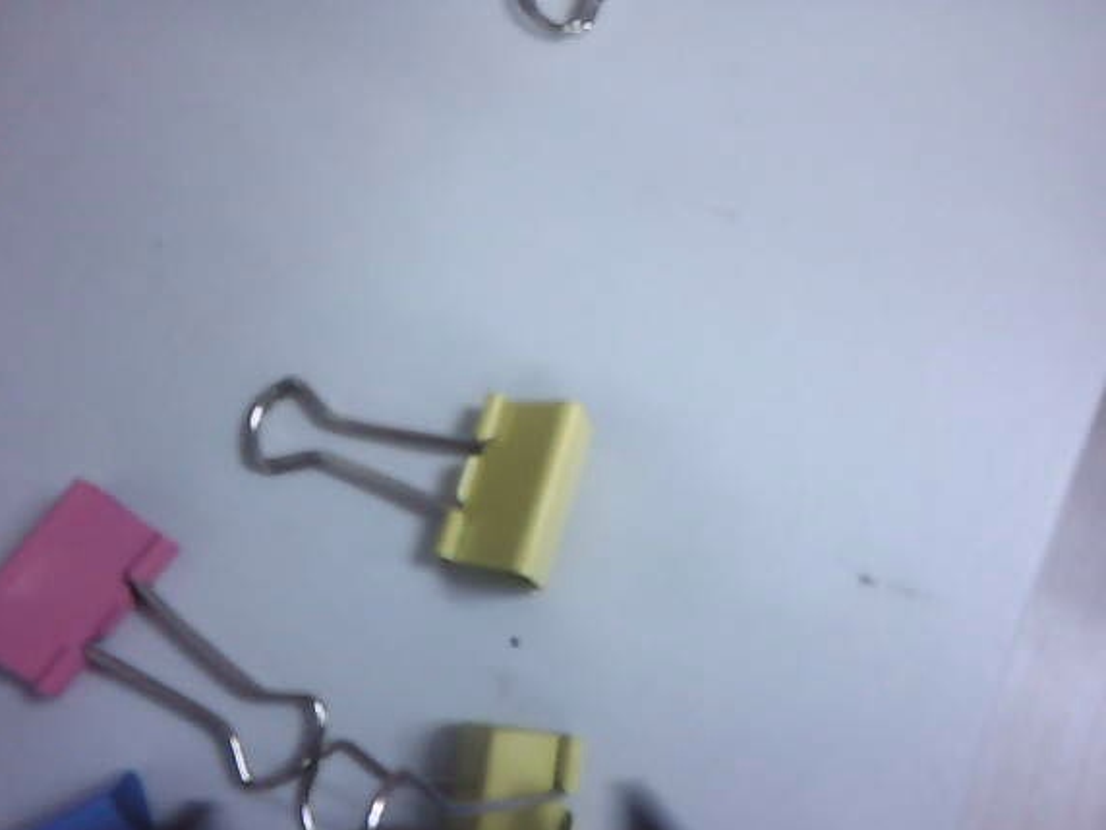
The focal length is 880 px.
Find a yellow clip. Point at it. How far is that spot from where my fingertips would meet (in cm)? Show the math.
Where the fingertips would meet: at (417, 818), depth ≈ 9.5 cm
Yellow clip: at (515, 488), depth ≈ 12.2 cm
Forward = object depth - fingertip depth = 12.2 - 9.5 = 2.7 cm
Right of the fingertips ≈ 1.1 cm
Down from the fingertips ≈ -3.5 cm
Total distance = sqrt(forward^2 + right^2 + down^2) = sqrt(2.7^2 + 1.1^2 + (-3.5)^2) = 4.6 cm
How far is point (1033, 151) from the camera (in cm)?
14.9
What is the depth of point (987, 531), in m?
0.133
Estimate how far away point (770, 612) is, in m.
0.128
